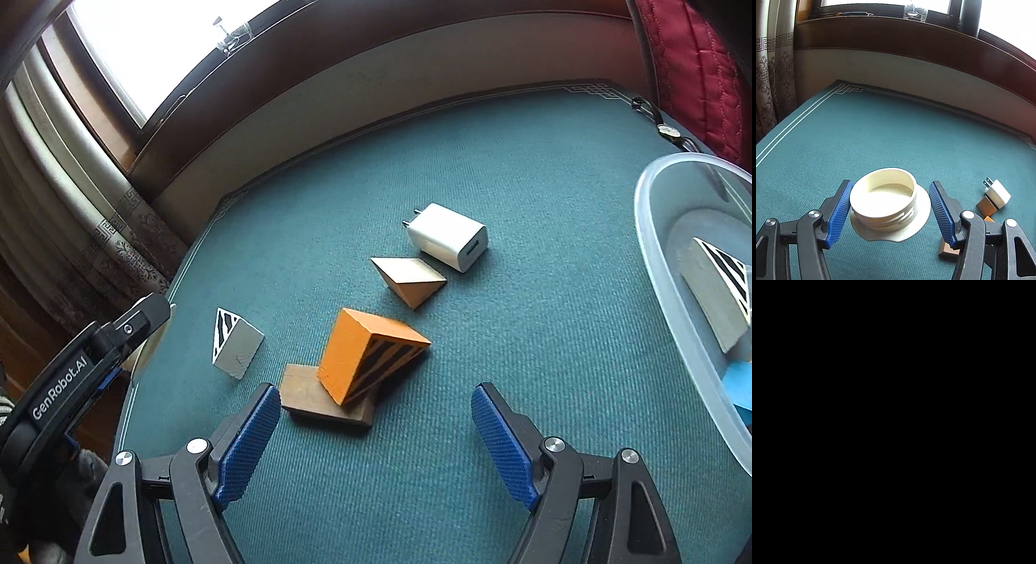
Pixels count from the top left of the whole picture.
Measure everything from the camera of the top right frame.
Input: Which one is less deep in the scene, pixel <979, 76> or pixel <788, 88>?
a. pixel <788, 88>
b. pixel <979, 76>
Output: b
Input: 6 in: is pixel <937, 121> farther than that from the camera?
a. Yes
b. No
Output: a
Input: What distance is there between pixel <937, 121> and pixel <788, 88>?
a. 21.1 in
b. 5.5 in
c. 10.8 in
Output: a
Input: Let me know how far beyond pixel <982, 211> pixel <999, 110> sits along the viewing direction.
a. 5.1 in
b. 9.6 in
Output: b
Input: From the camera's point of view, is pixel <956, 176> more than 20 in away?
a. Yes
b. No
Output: b
